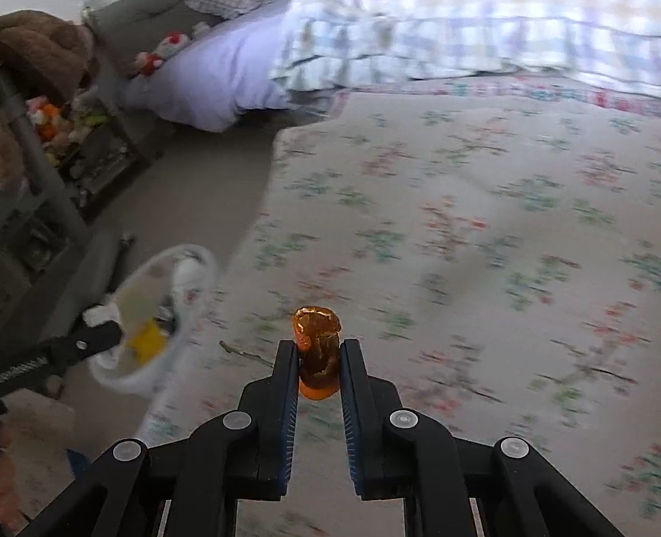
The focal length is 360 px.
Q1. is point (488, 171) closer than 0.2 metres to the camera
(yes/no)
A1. No

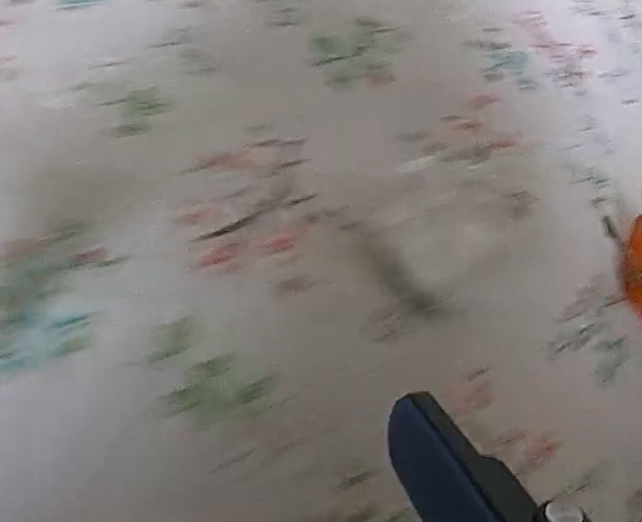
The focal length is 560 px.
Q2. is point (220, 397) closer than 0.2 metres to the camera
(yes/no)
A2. Yes

